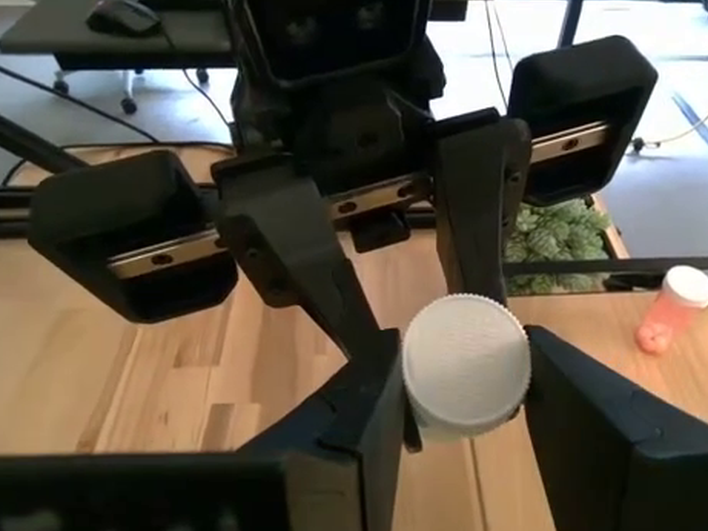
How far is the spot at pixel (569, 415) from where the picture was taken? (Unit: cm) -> 7.3 cm
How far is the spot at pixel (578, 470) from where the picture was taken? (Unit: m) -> 0.070 m
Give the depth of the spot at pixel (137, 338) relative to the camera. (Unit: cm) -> 51.8 cm
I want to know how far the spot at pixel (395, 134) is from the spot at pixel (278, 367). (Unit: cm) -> 36.9 cm
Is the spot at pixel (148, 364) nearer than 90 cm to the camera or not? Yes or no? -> Yes
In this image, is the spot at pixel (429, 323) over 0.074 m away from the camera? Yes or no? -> Yes
